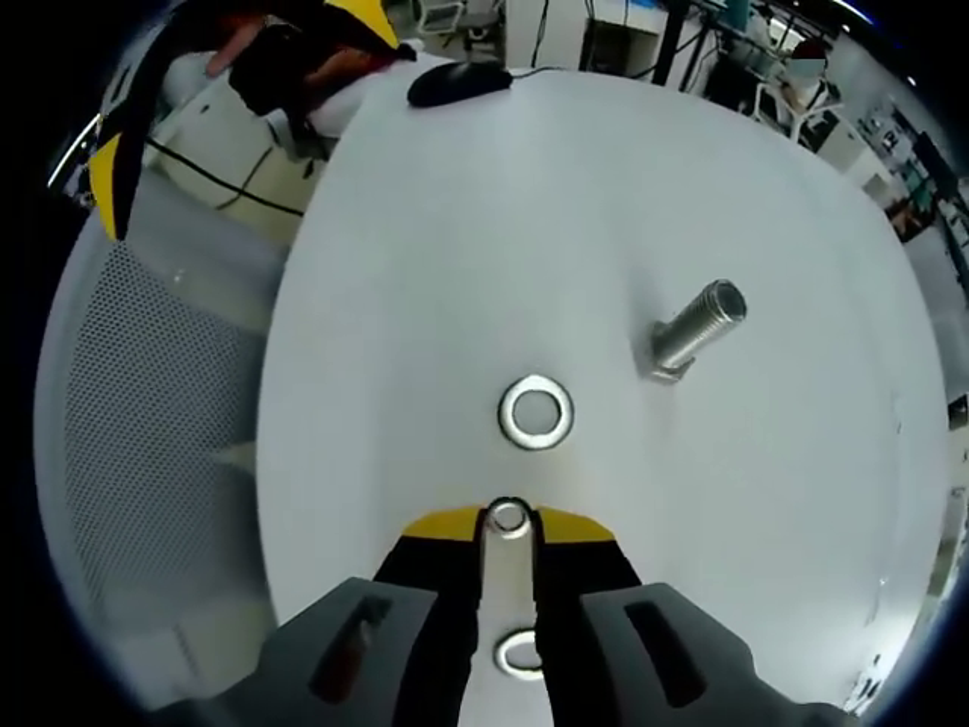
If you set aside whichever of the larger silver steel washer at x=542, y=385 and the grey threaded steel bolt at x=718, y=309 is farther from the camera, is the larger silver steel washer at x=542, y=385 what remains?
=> no
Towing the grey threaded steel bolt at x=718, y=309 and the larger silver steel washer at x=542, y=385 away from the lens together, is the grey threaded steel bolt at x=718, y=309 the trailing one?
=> yes
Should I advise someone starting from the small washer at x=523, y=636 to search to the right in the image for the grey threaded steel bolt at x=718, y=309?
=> yes
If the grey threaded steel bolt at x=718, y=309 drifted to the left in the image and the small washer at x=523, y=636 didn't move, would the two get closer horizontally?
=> yes
